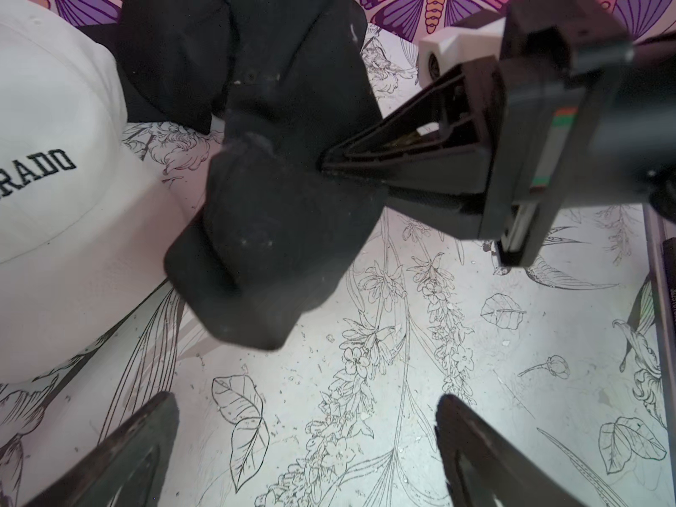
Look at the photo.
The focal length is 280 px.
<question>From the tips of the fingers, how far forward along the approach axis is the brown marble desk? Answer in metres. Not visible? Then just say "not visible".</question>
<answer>not visible</answer>
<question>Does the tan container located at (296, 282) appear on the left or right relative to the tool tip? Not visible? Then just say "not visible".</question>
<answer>not visible</answer>
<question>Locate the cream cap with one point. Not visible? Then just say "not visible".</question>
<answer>(3, 175)</answer>
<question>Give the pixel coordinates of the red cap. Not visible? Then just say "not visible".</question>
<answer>not visible</answer>
